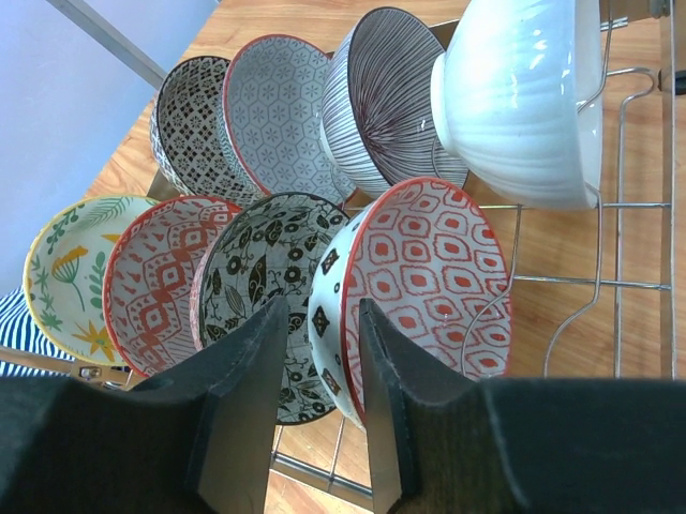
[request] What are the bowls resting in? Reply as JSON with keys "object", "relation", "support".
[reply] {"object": "bowls", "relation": "in", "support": "wire dish rack"}
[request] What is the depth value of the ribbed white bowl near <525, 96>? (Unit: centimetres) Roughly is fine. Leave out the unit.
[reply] 15
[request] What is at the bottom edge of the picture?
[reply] Dark gripper fingers
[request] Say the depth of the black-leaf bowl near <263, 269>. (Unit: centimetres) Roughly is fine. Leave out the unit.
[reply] 25
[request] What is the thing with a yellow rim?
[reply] It is a bowl decorated with plants and flowers.
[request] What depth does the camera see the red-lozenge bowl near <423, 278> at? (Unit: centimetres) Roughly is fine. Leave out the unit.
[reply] 22
